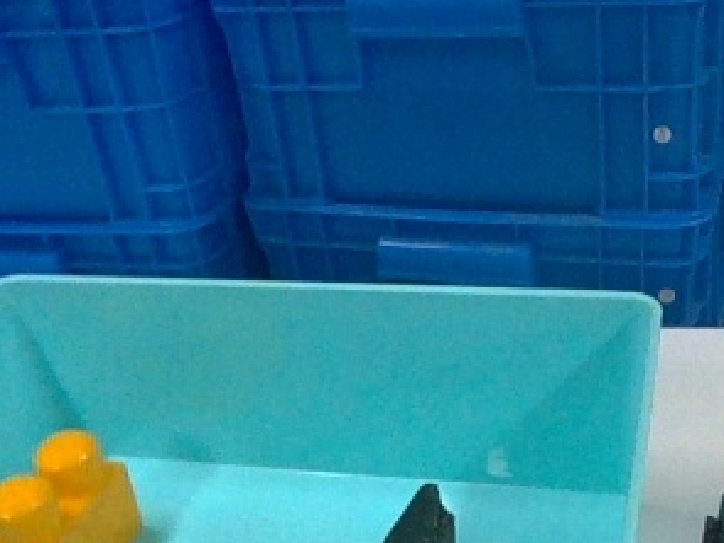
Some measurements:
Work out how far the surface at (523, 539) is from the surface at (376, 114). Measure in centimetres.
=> 29.6
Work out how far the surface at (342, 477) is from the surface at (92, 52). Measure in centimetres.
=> 31.2
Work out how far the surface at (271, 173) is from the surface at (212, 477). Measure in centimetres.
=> 24.2
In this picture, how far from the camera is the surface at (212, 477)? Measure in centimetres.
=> 47.6
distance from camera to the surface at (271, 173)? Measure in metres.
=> 0.657
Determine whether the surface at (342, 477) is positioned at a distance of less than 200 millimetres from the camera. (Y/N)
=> N
